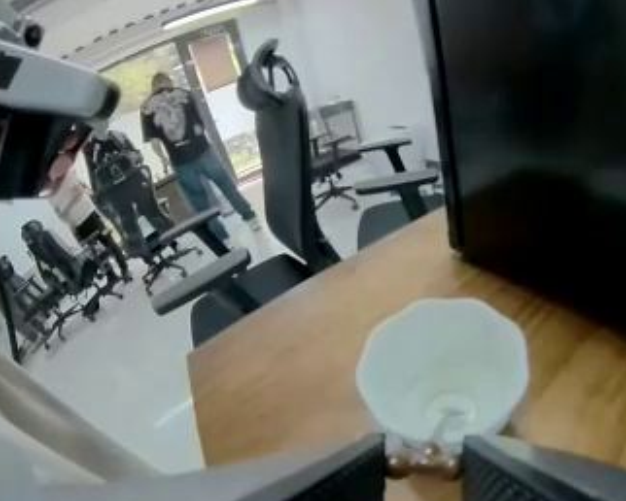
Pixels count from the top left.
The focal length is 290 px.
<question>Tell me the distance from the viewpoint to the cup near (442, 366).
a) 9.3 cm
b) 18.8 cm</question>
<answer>b</answer>
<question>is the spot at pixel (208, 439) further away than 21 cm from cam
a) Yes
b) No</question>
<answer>a</answer>
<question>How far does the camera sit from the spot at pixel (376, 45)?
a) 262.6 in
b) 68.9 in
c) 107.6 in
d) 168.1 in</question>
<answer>c</answer>
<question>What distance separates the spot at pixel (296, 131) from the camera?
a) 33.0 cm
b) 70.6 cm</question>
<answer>b</answer>
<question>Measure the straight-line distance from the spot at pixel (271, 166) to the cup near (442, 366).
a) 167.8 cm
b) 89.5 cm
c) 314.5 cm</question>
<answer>b</answer>
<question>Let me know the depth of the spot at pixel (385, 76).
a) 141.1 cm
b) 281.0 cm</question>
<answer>b</answer>
